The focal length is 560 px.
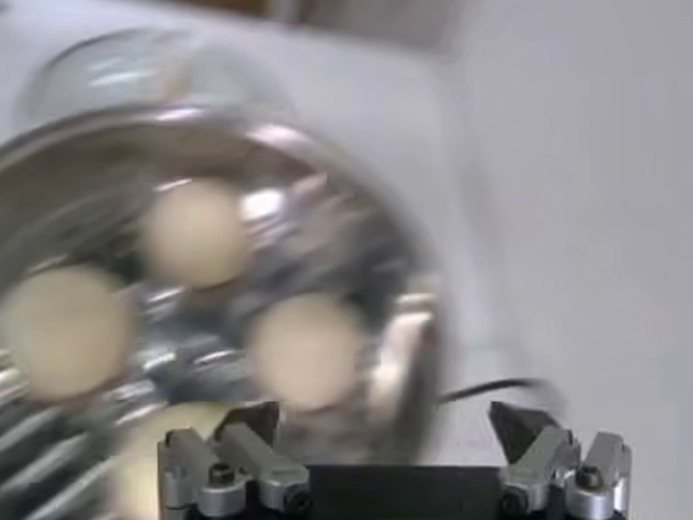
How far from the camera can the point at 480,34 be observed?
30.02 inches

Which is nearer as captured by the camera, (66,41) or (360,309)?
(360,309)

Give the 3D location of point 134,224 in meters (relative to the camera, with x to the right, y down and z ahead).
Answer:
(-0.152, -0.025, 0.403)

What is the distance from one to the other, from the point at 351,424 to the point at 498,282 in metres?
0.361

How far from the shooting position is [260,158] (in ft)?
1.312

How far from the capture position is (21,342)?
32.5cm

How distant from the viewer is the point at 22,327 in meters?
0.328

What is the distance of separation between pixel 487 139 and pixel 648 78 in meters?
0.267

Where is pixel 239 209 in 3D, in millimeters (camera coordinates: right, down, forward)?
(-73, -34, 383)

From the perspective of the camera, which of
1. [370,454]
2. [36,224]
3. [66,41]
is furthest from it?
[66,41]

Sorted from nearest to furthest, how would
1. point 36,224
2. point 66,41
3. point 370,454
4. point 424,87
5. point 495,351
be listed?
point 370,454 → point 36,224 → point 495,351 → point 66,41 → point 424,87

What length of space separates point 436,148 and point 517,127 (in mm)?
117

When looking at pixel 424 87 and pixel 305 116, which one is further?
pixel 424 87

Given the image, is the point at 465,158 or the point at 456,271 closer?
the point at 456,271

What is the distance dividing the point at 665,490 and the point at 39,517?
41.2 centimetres

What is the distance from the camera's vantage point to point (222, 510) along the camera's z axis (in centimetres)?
13.8

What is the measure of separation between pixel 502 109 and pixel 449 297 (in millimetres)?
250

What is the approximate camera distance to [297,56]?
0.751 metres

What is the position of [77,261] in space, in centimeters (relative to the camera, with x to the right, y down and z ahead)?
(-18.2, 0.1, 37.9)

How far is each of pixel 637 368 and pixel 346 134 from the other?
43.1cm

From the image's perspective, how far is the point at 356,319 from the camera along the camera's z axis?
0.349m

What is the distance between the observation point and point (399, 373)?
32.7 cm

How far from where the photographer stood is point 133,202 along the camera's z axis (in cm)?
40.8
